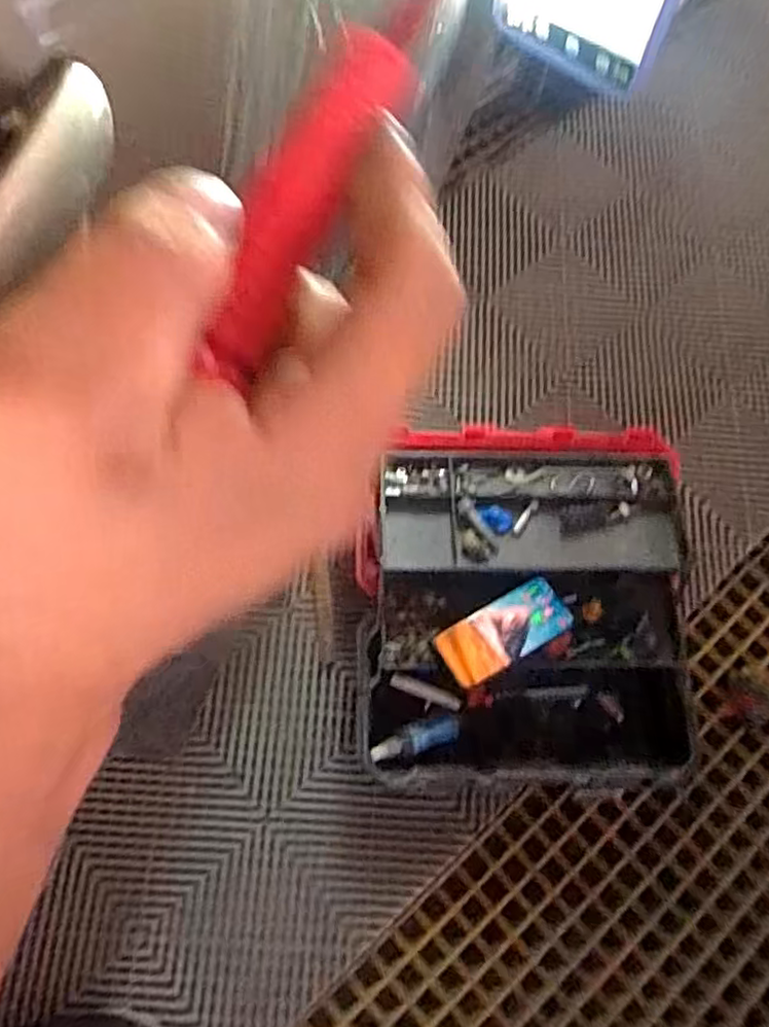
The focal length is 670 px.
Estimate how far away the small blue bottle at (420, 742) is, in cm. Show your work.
Endpoints: (371, 759), (460, 720)
Real span ≈ 12.3 cm
Span in pixels = √((460 − 371)² + (759 − 720)²) = 97 px
Distance from the camera = focal length × real span ÷ span in pixels = 670 × 12.3 ÷ 97 = 85.0 cm
